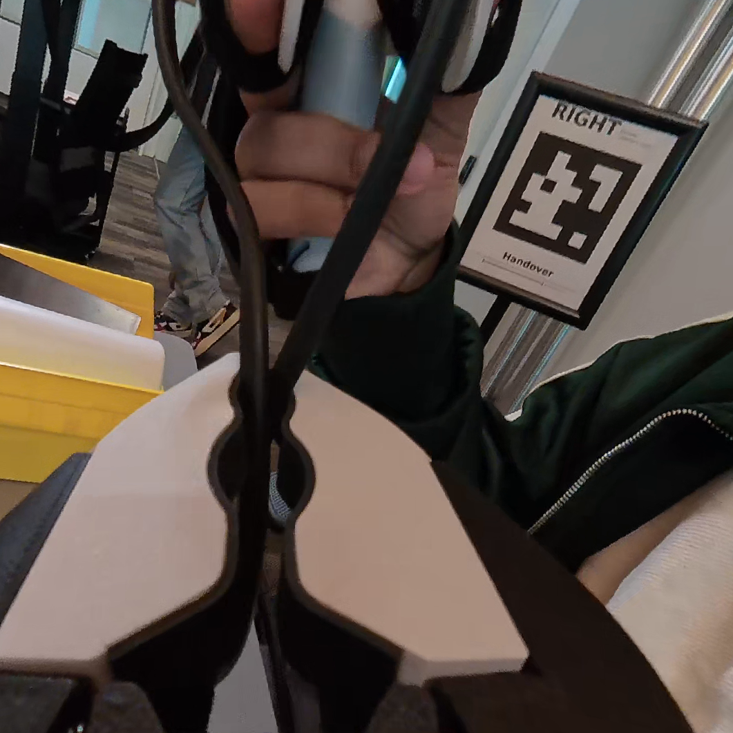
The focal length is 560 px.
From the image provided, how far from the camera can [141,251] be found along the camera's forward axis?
3283 mm

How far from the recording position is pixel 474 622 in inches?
2.72

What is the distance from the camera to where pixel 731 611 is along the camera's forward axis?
30.7 cm

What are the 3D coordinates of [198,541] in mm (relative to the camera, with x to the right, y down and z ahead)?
(-24, 25, 74)

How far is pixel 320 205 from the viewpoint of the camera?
0.577 feet

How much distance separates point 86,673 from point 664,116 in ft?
3.300

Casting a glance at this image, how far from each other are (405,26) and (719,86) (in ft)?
10.159

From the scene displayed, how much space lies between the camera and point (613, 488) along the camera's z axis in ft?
1.189

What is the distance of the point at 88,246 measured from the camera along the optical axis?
8.215 feet

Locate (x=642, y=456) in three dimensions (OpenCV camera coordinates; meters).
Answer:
(0.158, 0.056, 0.361)

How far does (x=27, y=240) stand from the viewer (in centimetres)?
189.3

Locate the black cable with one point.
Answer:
(166, 44)

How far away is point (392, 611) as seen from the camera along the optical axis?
69 millimetres

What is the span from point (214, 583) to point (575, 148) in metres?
0.967
